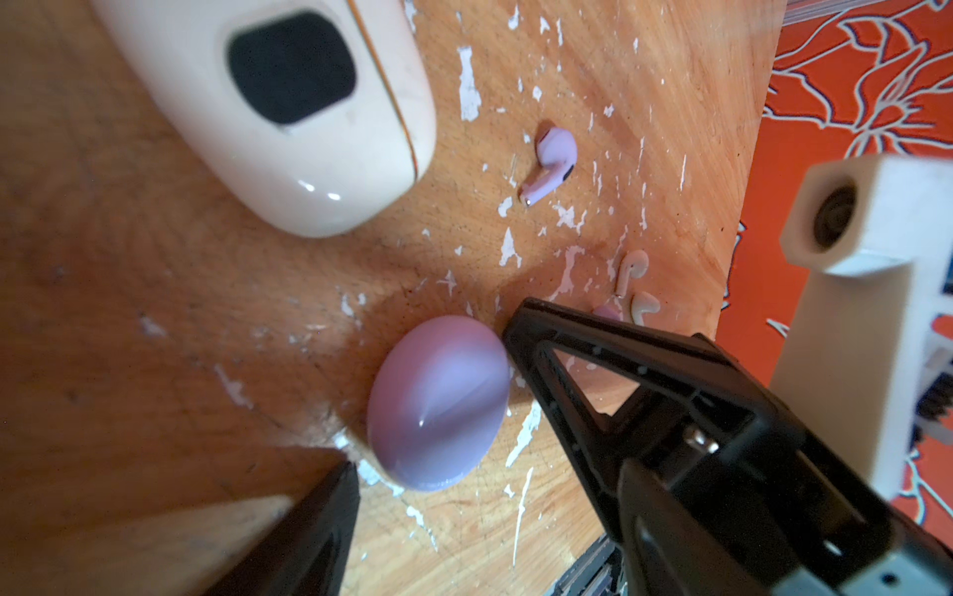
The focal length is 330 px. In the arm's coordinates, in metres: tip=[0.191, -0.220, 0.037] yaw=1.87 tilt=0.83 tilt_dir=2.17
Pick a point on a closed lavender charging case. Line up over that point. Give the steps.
Closed lavender charging case: pixel (438, 403)
Going straight down, the gripper lands at: (460, 463)
Gap right in the image ≈ -0.006 m
Gap up in the image ≈ 0.022 m
Image right, in the arm's axes = (cos(yaw), sin(yaw)) = (cos(1.87), sin(1.87)) = (-0.295, 0.956)
Image up, in the arm's axes = (-sin(yaw), cos(yaw)) = (-0.956, -0.295)
Move = gap right * image right + gap up * image up = -0.006 * (-0.295, 0.956) + 0.022 * (-0.956, -0.295) = (-0.019, -0.012) m
New position = tip + move = (0.191, -0.220) + (-0.019, -0.012) = (0.172, -0.232) m
Length of the move = sqrt((-0.019)^2 + (-0.012)^2) = 0.022 m
Lined up to begin with (within 0.02 m)? 0.022 >= 0.02, so no
